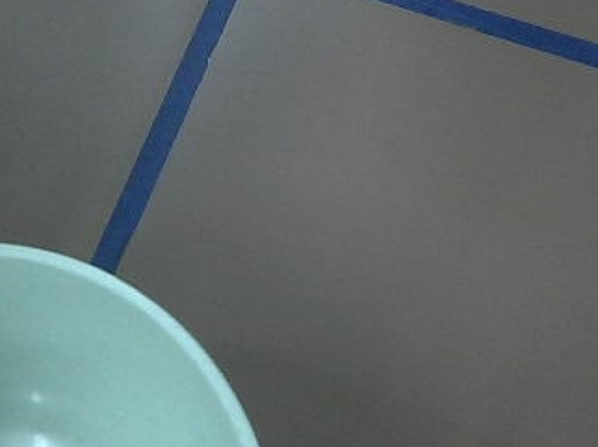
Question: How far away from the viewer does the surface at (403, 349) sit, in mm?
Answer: The camera is 295 mm from the surface at (403, 349).

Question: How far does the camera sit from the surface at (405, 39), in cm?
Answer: It's 33.4 cm away.

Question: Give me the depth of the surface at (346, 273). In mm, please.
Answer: Roughly 302 mm.

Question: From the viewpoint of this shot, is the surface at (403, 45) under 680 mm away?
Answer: Yes

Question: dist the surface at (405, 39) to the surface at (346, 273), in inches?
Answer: My estimate is 3.8 in.

